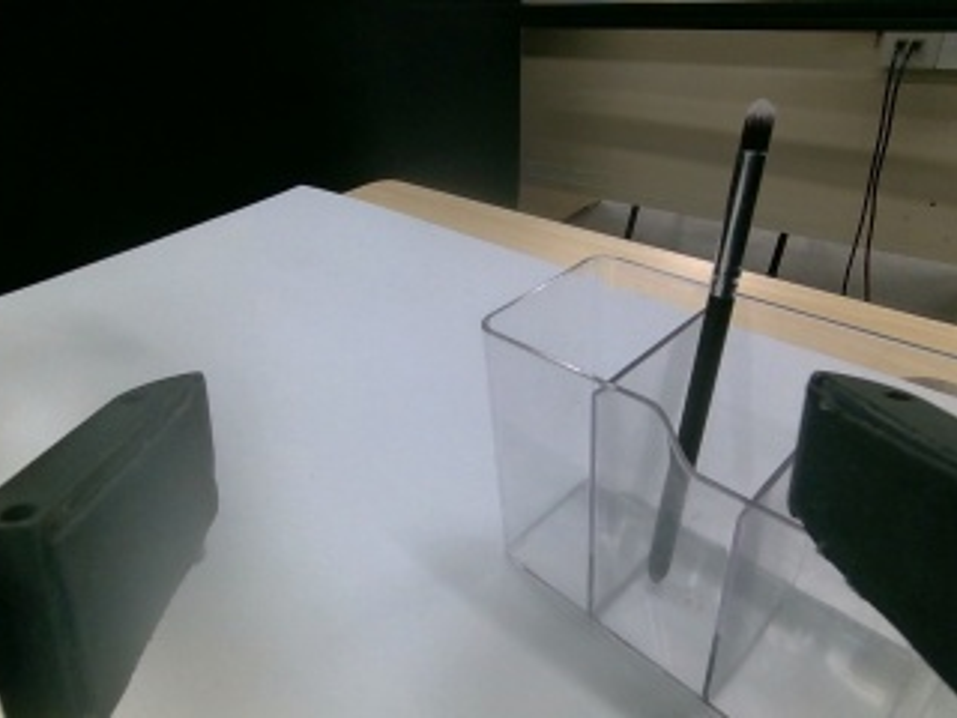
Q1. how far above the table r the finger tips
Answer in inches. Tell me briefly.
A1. The tips are 5.0 inches up.

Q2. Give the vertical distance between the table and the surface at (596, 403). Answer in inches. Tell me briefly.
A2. Its height is 3.6 inches.

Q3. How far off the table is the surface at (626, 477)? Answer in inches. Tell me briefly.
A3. Its height is 2.9 inches.

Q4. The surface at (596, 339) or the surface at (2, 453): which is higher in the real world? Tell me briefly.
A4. The surface at (596, 339) is higher.

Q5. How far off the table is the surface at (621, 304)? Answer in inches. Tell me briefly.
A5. Its height is 3.4 inches.

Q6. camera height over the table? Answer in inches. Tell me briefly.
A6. The camera is at 7.7 inches.

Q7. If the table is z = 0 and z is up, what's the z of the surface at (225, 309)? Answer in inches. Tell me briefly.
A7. Its height is 0.0 inches.

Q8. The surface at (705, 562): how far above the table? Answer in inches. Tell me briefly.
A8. Its height is 2.3 inches.

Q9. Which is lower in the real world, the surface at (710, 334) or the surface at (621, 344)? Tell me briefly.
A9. It's the surface at (621, 344).

